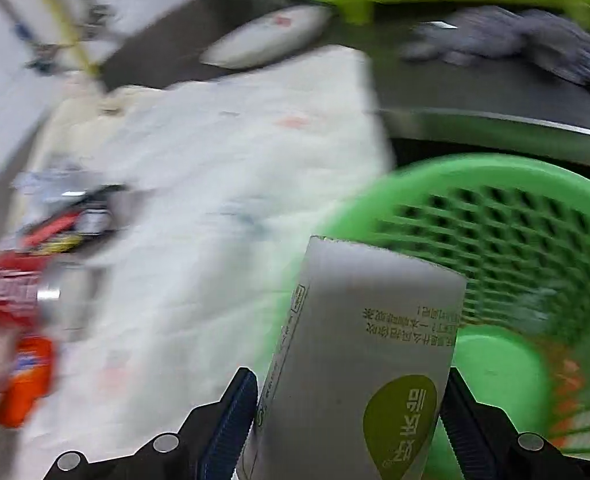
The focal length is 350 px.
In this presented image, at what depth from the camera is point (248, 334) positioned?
0.25 metres

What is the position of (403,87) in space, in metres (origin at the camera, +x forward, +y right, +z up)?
(0.259, 0.083, 0.126)

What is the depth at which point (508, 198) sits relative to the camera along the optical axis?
22.1 cm

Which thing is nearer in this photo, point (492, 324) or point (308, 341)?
point (308, 341)

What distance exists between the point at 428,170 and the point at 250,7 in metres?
0.59

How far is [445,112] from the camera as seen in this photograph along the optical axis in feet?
0.74

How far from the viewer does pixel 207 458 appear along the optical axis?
6.7 centimetres

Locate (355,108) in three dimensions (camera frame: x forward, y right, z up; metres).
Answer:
(0.249, 0.043, 0.099)

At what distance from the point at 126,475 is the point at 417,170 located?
0.771 ft

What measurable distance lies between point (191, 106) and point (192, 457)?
1.258ft

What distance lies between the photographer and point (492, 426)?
2.60 inches

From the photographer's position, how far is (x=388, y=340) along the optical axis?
7.5 cm

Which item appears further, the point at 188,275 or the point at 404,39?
the point at 404,39

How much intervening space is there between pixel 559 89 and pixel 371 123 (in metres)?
0.15

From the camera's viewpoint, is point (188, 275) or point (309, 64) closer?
point (188, 275)

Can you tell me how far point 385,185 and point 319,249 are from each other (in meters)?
0.16

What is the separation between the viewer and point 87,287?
0.25 meters

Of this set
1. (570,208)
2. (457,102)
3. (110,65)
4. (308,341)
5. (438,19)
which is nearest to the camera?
(308,341)

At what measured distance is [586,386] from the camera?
21.3 centimetres

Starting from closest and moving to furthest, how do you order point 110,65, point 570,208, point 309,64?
point 570,208 < point 309,64 < point 110,65

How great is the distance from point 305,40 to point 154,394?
0.42 m

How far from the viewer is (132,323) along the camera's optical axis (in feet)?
0.67

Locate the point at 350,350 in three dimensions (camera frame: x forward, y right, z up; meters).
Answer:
(0.076, 0.012, -0.025)
